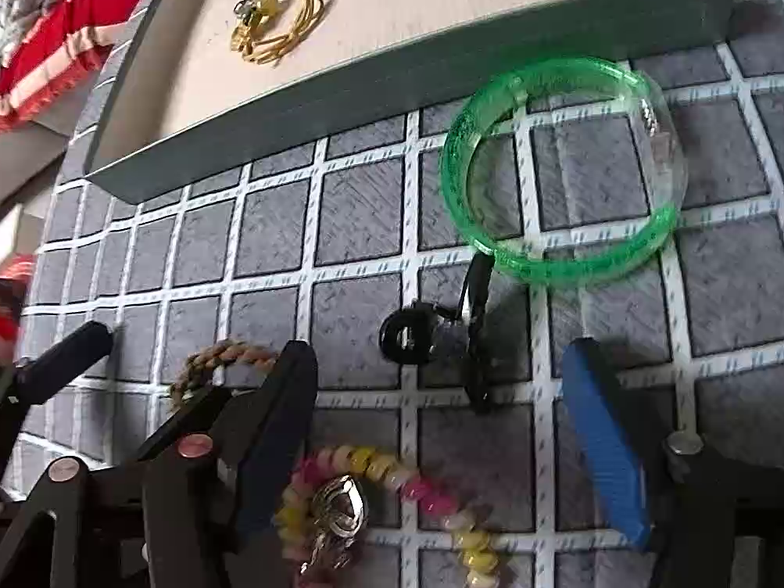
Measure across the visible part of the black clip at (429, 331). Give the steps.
Actual size ≈ 2.6 cm
Endpoints: (380, 331), (482, 333)
Apparent size = √((482 − 380)² + (333 − 331)²) = 102 px
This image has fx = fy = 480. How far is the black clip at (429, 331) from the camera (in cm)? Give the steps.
Depth = focal length × actual size / apparent size = 480 × 2.6 / 102 = 12.2 cm
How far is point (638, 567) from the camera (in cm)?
9.5
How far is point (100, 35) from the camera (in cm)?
81.4
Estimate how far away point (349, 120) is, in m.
0.176
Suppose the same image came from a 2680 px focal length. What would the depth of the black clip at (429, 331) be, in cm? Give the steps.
Depth = focal length × actual size / apparent size = 2680 × 2.6 / 102 = 68.3 cm
